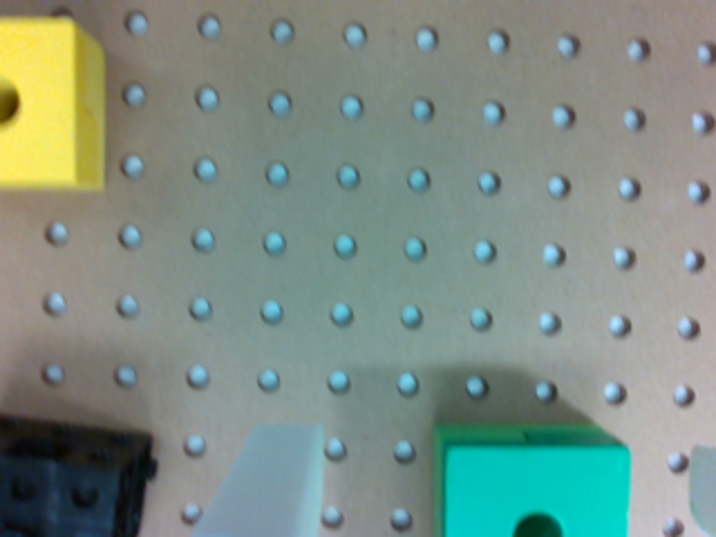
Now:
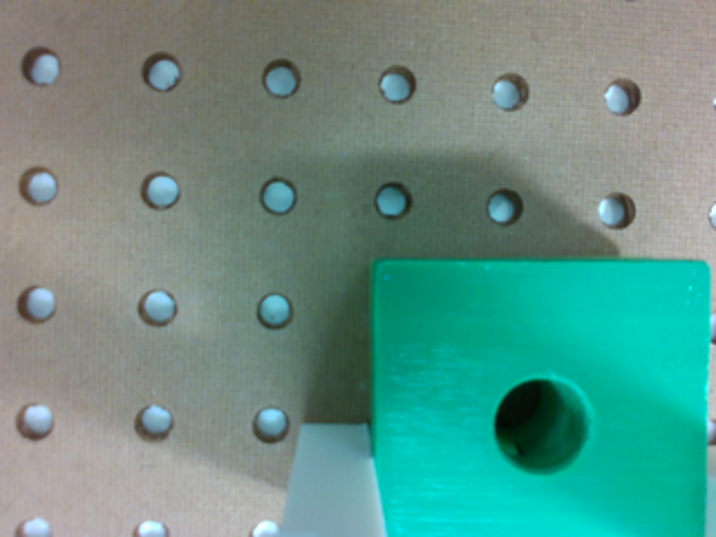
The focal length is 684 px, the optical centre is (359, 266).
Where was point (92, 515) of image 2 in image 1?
out of view
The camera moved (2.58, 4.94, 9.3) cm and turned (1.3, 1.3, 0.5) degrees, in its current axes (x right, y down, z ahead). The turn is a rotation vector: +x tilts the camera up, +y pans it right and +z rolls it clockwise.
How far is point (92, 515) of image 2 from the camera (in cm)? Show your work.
Match in image 1: out of view, so can't triangulate
Depth ≈ 14.9 cm
